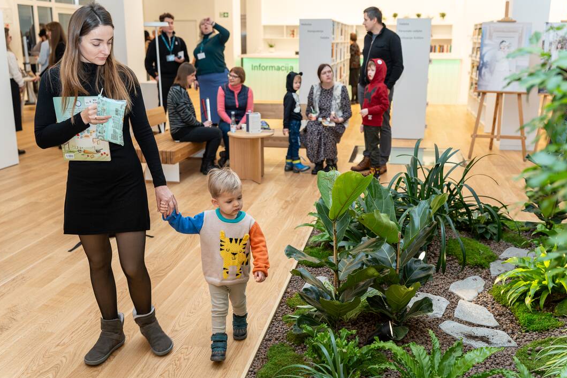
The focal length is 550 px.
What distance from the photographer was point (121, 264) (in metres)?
2.48

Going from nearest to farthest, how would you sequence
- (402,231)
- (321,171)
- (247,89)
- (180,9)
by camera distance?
(321,171) < (402,231) < (247,89) < (180,9)

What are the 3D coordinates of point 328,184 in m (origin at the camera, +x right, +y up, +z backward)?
(0.21, 0.02, -2.52)

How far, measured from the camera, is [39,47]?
11298 millimetres

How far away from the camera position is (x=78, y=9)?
2.24m

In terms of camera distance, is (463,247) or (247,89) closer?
(463,247)

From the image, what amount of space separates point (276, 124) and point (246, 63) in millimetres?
3913

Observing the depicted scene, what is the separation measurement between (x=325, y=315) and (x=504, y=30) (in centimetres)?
556

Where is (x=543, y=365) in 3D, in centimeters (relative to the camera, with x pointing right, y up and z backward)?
(113, -77, -239)

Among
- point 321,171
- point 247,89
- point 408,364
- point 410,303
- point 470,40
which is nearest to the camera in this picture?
point 408,364

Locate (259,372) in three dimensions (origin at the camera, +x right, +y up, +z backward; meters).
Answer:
(-0.10, -0.81, -2.44)

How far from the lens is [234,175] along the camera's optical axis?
8.13 ft

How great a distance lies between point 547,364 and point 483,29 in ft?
18.3

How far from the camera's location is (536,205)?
393 cm

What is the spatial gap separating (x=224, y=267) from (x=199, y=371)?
500 mm

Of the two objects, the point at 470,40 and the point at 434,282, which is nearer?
the point at 434,282

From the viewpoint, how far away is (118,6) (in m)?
8.03

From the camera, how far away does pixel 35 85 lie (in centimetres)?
1179

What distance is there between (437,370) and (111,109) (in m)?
1.68

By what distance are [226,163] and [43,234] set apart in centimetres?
258

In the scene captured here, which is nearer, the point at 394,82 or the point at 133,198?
the point at 133,198

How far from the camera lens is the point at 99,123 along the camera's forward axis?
2297 millimetres

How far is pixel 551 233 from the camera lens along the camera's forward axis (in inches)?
140
